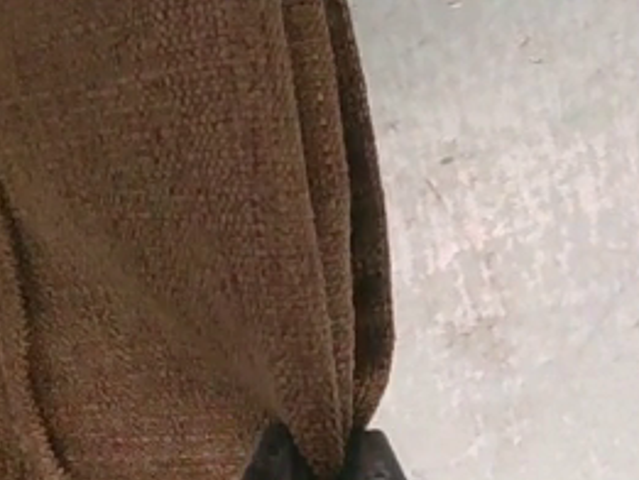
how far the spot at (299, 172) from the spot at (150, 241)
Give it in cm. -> 3.0 centimeters
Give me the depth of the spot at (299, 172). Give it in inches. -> 6.3 inches
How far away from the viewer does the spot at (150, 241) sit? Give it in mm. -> 173 millimeters
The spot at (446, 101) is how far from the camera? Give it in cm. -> 19.5 centimeters
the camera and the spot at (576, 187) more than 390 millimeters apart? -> No
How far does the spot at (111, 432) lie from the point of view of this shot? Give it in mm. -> 197 millimeters
